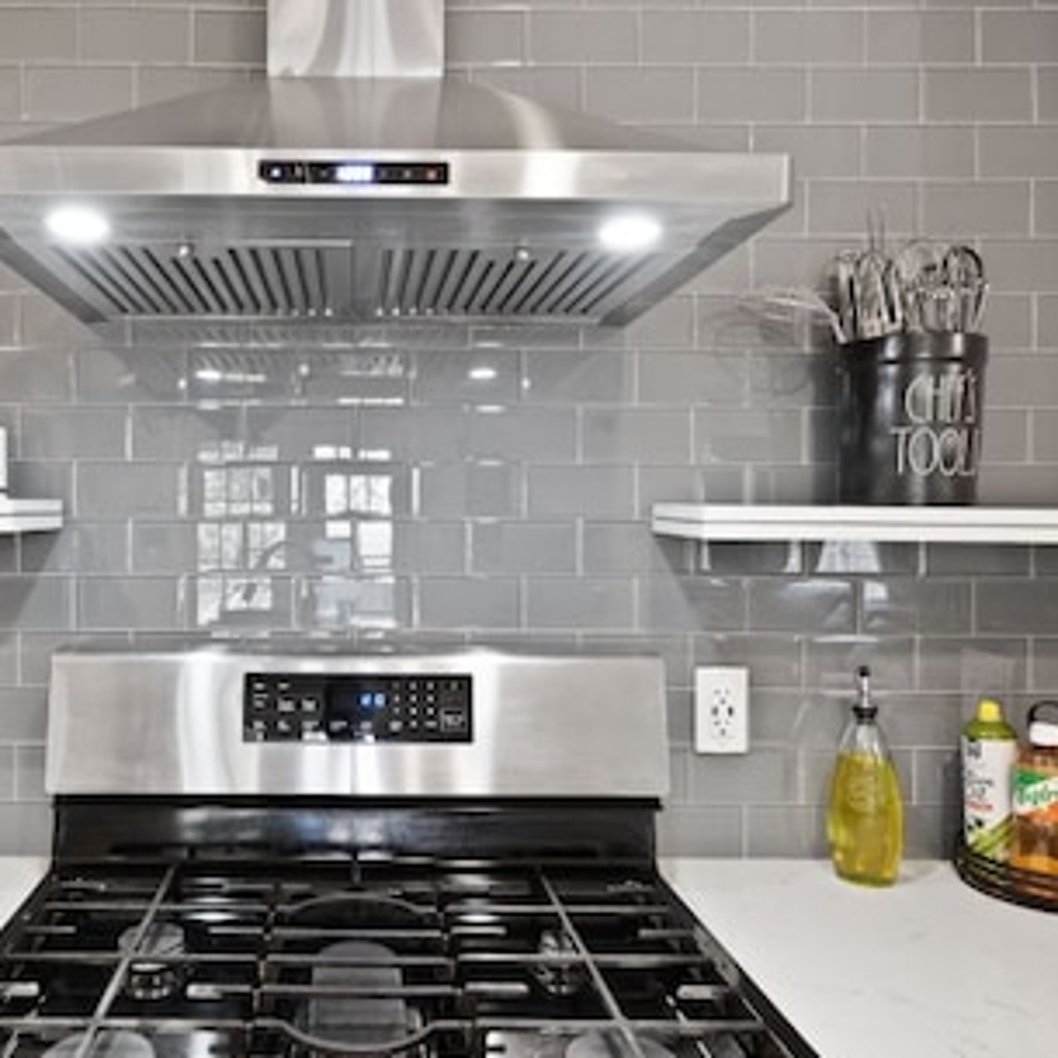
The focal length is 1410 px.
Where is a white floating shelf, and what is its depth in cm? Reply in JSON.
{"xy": [924, 525], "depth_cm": 162.8}
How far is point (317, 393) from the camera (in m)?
1.852
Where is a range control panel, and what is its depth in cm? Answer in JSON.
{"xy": [359, 709], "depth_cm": 175.2}
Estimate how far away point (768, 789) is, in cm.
185.4
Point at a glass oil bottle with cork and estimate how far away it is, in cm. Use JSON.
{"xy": [865, 799], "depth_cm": 174.4}
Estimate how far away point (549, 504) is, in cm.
185.2
